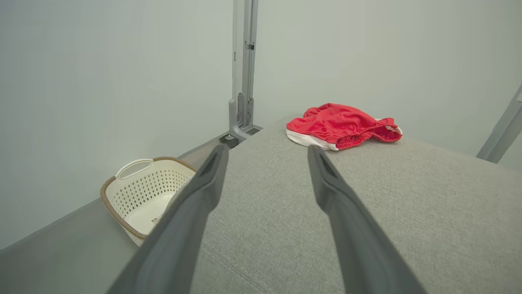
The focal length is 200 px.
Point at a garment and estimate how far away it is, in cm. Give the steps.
Location: (343, 126)
Edges: (291, 121), (401, 136)
Span in pixels = sqrt((401 - 291)^2 + (136 - 121)^2) = 111 px
Real span ≈ 23.0 cm
Depth = focal length * real span / span in pixels = 200 * 23.0 / 111 = 41.4 cm
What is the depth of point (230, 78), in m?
0.82
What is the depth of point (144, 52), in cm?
49.6
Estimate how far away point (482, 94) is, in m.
0.55
